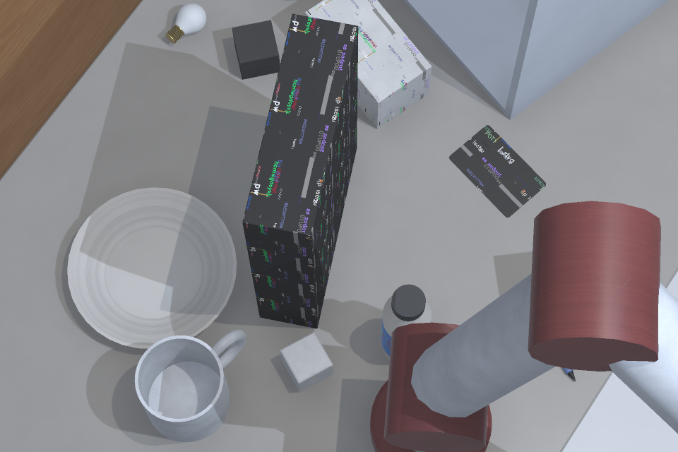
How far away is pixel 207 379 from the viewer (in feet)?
5.211

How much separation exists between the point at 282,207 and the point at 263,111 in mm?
346

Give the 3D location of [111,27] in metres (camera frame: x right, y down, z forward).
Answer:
(-0.289, -0.253, 2.135)

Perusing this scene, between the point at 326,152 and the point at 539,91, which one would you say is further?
the point at 539,91

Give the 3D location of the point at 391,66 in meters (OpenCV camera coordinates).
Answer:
(0.051, -0.154, 1.623)

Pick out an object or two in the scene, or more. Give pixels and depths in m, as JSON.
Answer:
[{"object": "box", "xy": [380, 58], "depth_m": 1.626}, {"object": "block", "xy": [306, 361], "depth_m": 1.560}]

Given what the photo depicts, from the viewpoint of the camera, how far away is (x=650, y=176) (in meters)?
1.657

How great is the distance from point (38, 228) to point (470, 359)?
554mm

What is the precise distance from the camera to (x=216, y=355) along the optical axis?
4.954 ft

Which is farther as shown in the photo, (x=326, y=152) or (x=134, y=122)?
(x=134, y=122)

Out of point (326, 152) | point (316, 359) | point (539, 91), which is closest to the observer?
point (326, 152)

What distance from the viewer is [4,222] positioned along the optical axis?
164.5 cm

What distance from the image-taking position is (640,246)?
1094 millimetres

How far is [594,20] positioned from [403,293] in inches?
13.29

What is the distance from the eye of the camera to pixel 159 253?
162.9cm

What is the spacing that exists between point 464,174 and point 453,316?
14.7cm

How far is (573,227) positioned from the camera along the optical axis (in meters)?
1.097

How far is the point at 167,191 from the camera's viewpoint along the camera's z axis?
1630mm
